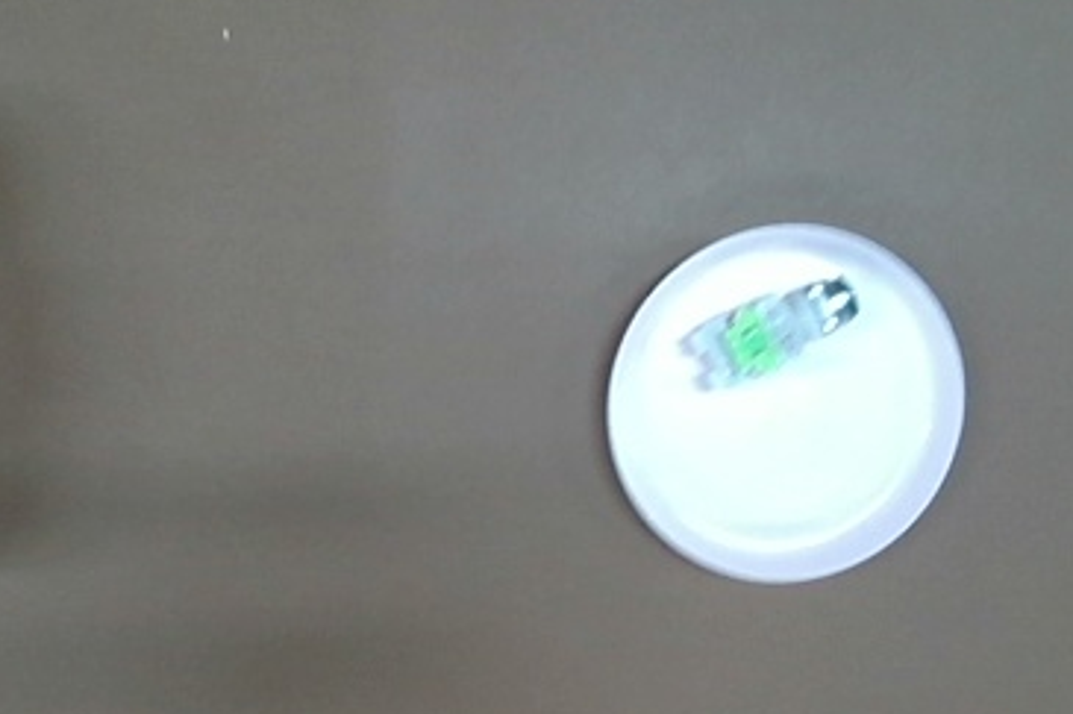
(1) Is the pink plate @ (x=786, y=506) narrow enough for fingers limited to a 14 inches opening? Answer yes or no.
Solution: yes
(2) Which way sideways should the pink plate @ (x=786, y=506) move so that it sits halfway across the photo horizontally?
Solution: left
